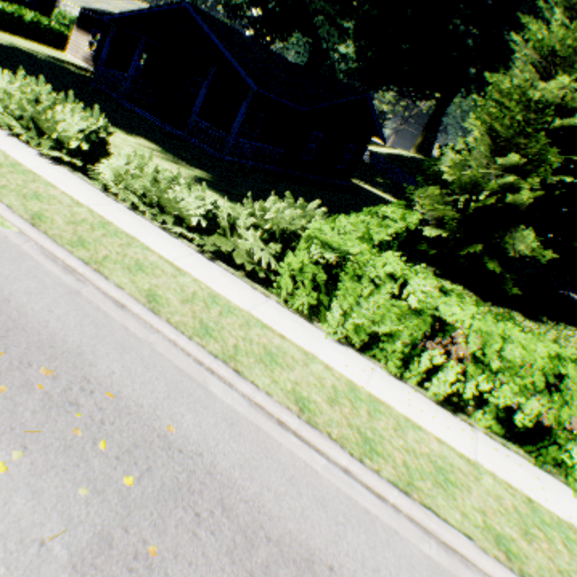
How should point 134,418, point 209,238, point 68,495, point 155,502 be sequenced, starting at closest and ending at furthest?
point 68,495, point 155,502, point 134,418, point 209,238

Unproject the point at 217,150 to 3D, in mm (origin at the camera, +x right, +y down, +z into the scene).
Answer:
(-3490, -6740, 23982)

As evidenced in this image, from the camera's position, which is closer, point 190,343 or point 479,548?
point 479,548

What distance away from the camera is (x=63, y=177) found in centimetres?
1070

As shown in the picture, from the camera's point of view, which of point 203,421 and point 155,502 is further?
point 203,421

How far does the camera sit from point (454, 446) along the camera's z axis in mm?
8534

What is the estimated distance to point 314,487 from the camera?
620 cm

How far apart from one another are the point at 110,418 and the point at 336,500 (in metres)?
2.64

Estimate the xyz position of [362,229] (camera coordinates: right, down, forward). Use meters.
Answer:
(1.54, -1.38, 11.57)

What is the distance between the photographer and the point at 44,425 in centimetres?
487

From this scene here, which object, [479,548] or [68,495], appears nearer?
[68,495]

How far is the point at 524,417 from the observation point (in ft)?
30.2

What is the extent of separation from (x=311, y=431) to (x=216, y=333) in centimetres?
199

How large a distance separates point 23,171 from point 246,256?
5046 mm

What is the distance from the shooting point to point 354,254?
10.5m

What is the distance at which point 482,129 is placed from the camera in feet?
64.8

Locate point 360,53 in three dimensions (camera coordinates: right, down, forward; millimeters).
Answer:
(5068, -16840, 35667)

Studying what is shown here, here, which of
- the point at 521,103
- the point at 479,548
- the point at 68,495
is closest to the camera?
the point at 68,495

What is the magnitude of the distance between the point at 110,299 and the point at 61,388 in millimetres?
2242

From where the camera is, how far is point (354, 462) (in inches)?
269

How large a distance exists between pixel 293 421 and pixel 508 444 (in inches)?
173

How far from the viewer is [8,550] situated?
379cm

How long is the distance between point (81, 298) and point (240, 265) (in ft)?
15.4
